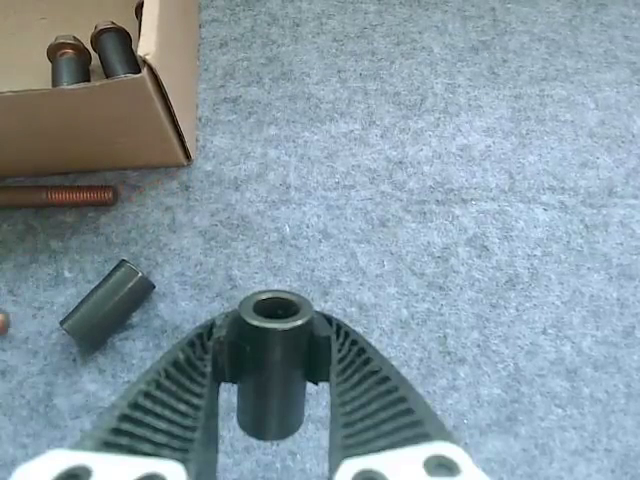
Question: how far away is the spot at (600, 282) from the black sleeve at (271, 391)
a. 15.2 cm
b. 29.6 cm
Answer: a

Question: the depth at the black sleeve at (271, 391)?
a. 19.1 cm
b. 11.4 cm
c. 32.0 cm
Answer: b

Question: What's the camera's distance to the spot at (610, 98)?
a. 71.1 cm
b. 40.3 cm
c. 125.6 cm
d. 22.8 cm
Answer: d

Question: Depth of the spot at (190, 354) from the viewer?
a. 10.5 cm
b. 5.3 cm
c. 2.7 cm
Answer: a

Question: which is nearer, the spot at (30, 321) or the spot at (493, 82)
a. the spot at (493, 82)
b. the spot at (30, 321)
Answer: b

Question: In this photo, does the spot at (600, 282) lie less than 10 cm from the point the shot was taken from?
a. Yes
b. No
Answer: b

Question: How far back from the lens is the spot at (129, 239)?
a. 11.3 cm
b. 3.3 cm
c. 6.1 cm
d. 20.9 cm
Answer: d

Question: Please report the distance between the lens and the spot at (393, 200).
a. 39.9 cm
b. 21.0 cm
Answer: b

